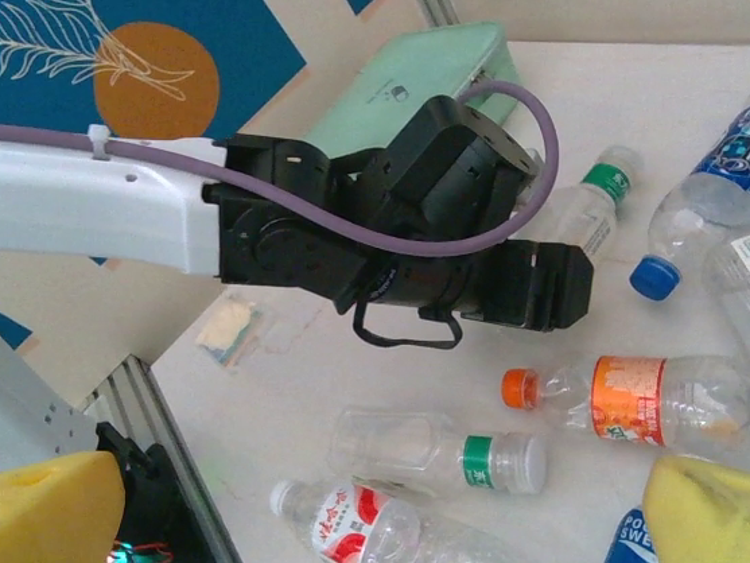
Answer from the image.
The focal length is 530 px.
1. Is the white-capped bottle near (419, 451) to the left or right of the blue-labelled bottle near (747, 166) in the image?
left
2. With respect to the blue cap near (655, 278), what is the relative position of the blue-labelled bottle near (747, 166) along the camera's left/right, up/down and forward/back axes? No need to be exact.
right 3 inches / up 3 inches / back 0 inches
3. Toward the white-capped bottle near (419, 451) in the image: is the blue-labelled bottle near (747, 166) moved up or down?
down
